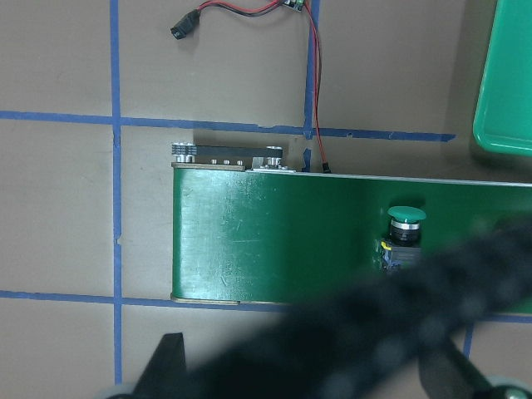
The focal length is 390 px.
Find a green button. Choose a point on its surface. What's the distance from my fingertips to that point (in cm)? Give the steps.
Where the fingertips would meet: at (298, 339), depth: about 16.0 cm
Green button: at (403, 214), depth: about 40.7 cm
Forward = object depth - fingertip depth = 40.7 - 16.0 = 24.7 cm
Right of the fingertips: about 13.0 cm
Down from the fingertips: about -4.4 cm
Straight-line distance = sqrt(forward^2 + right^2 + down^2) = sqrt(24.7^2 + 13.0^2 + (-4.4)^2) = 28.3 cm
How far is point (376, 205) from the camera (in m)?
0.422
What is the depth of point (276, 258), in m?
0.433
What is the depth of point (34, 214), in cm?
50.0
